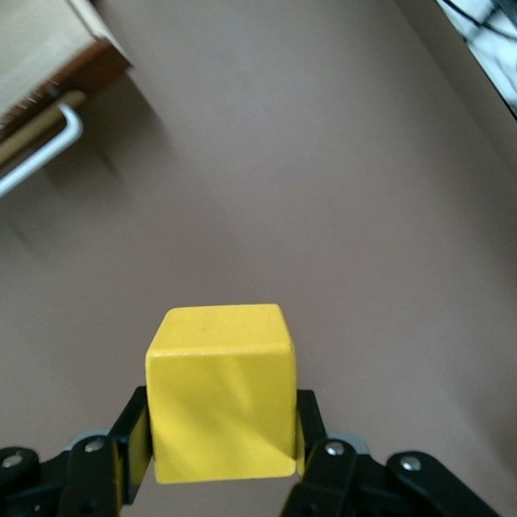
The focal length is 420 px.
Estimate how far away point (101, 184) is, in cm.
59.0
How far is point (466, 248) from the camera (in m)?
0.566
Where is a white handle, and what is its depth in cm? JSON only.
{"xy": [72, 131], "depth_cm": 44.6}
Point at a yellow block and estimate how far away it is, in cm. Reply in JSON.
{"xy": [221, 363], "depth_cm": 14.0}
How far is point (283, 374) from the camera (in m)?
0.141
